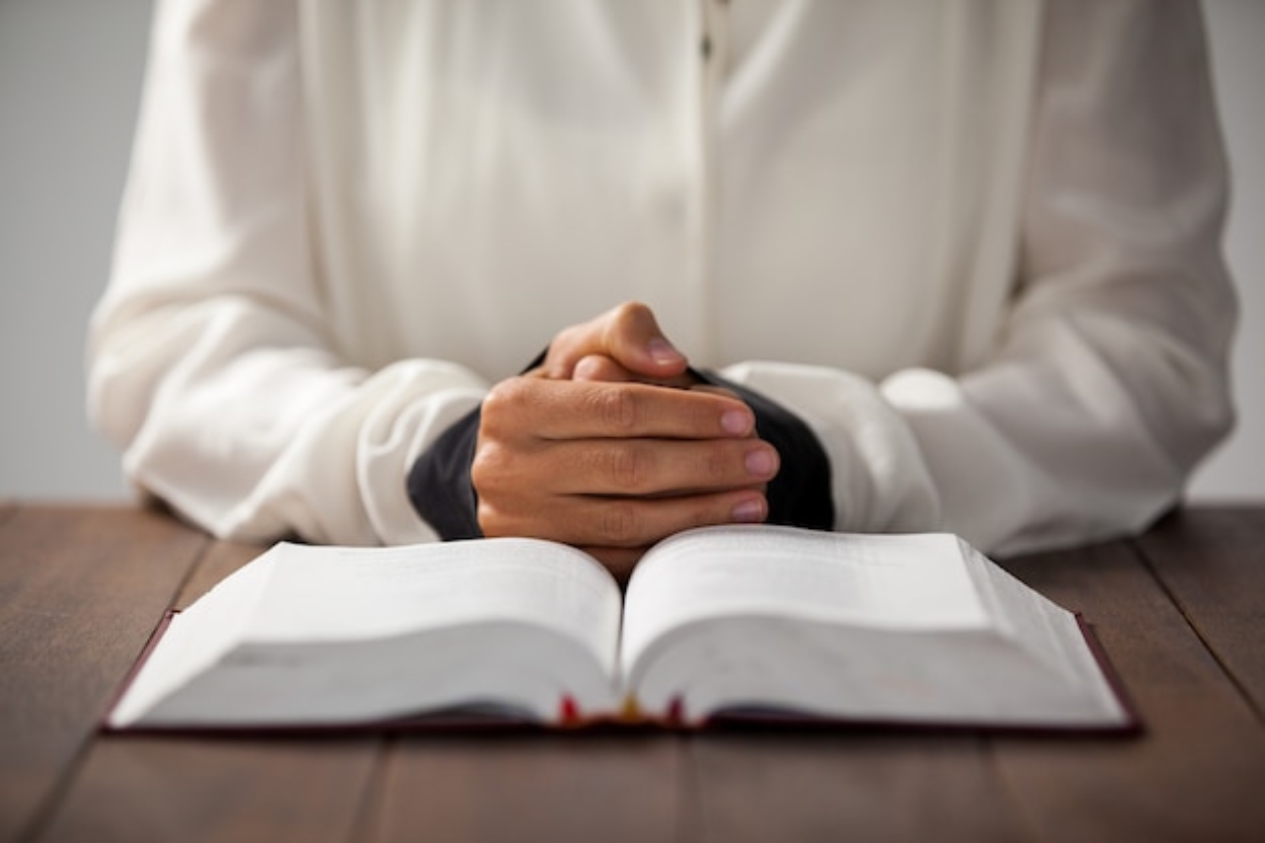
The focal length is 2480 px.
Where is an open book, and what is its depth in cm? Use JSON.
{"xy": [633, 639], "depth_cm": 75.2}
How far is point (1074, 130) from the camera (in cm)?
104.3
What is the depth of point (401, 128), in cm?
108.1
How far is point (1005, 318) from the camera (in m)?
1.076
